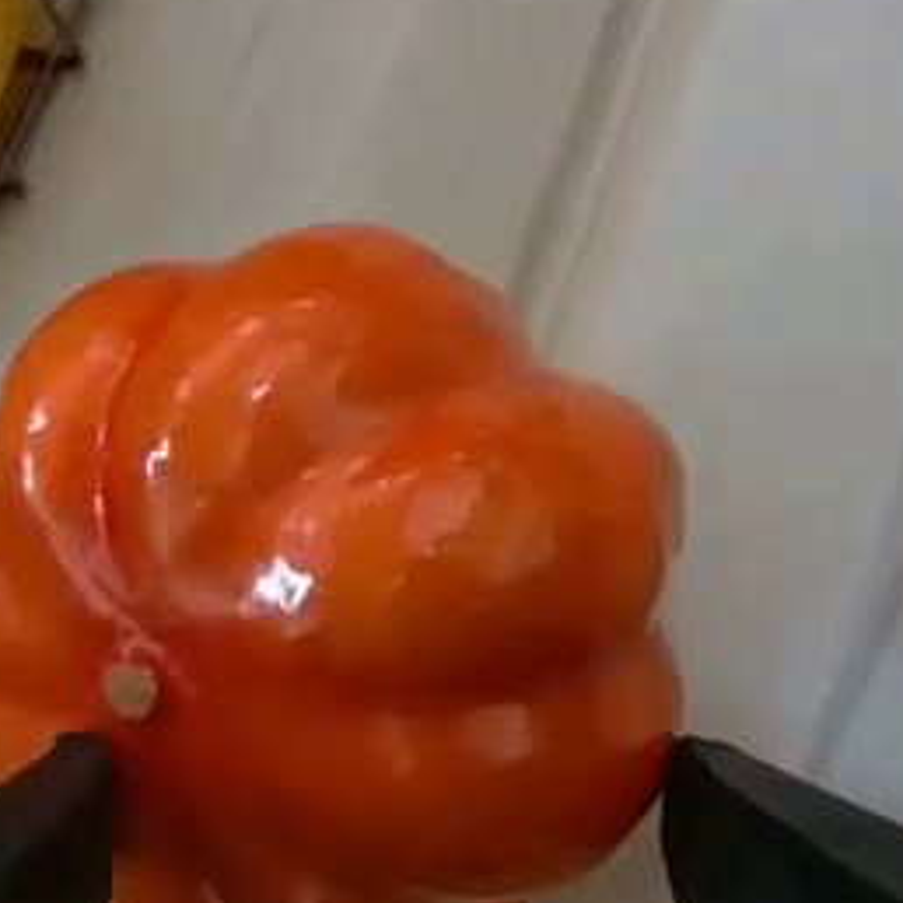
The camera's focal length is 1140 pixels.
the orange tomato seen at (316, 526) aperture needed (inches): 2.7
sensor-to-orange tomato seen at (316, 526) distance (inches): 3.5
